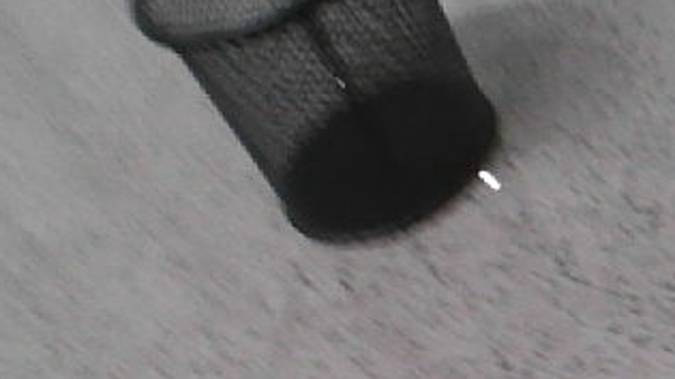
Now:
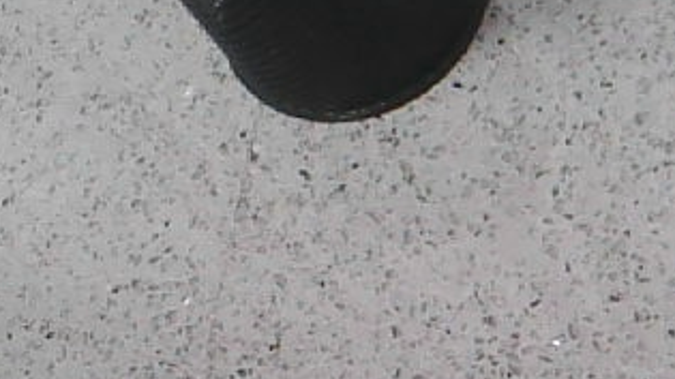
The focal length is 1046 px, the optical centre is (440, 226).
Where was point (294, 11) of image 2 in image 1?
[324, 117]
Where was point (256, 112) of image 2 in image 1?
[305, 246]
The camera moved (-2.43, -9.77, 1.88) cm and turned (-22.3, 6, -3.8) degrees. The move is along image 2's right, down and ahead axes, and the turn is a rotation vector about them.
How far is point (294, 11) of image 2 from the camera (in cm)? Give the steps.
Match in image 1: (324, 117)
Lens distortion: small
With the camera's turn undone = (324, 117) rotated by (22.3, -6, 3.8) degrees = (211, -356)
Disparity in y = -356 - 11 = -367 px
Pixels from centre = -356 - 226 = -582 px
Depth = (focal length * move down - pixels from centre * move ahead) / disparity = (1046 * (-9.77) - (-582) * 1.88) / (-367) = (-10219.42 - (-1094.16)) / (-367) = -9125.26 / (-367) = 24.9 cm
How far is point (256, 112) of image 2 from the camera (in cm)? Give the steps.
Match in image 1: (305, 246)
Lens distortion: small
With the camera's turn undone = (305, 246) rotated by (22.3, -6, 3.8) degrees = (189, -198)
Disparity in y = -198 - 112 = -310 px
Pixels from centre = -198 - 226 = -424 px
Depth = (focal length * move down - pixels from centre * move ahead) / disparity = (1046 * (-9.77) - (-424) * 1.88) / (-310) = (-10219.42 - (-797.12)) / (-310) = -9422.3 / (-310) = 30.4 cm
